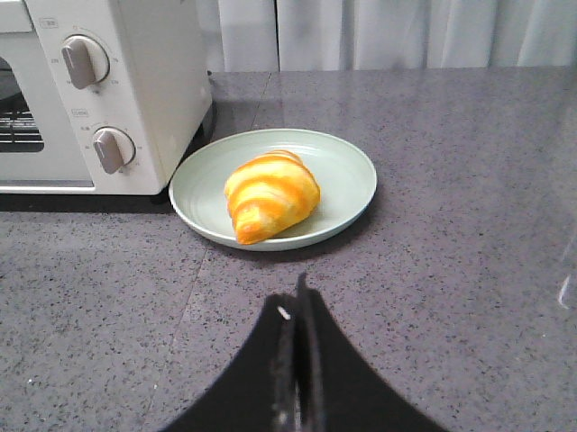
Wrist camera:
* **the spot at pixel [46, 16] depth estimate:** 12 inches
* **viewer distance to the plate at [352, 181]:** 17 inches
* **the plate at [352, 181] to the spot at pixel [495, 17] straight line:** 16 inches
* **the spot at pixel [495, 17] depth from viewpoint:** 26 inches
